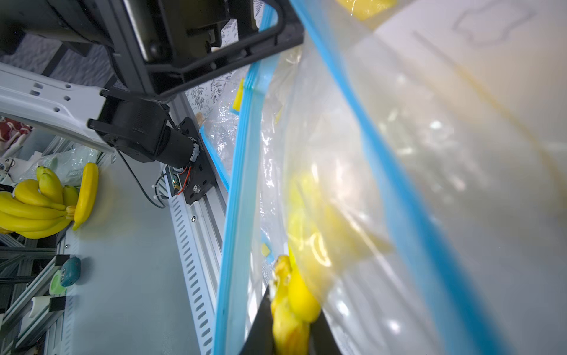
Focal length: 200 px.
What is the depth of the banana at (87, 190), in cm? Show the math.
Physical size: about 16.4 cm
Edge pixels: (81, 224), (93, 163)
Size in pixels = sqrt((93 - 81)^2 + (224 - 163)^2) = 62 px
Depth = focal length * physical size / size in pixels = 200 * 16.4 / 62 = 52.9 cm
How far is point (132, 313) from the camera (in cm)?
35.0
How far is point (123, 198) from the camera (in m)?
0.479
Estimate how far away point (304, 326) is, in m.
0.067
